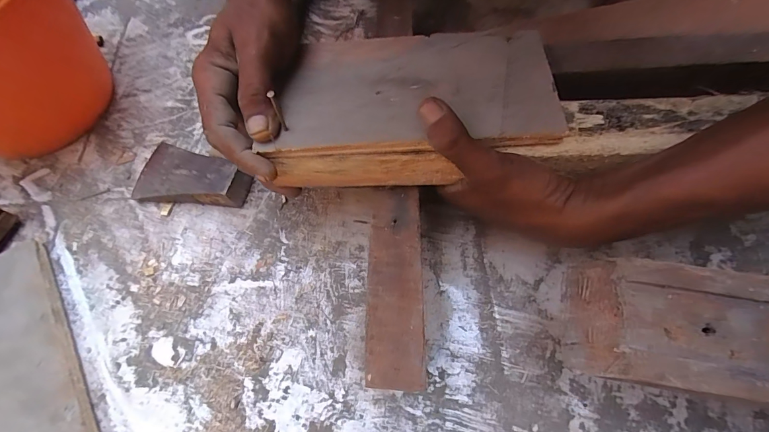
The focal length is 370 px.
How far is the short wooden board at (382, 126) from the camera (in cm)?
28.0
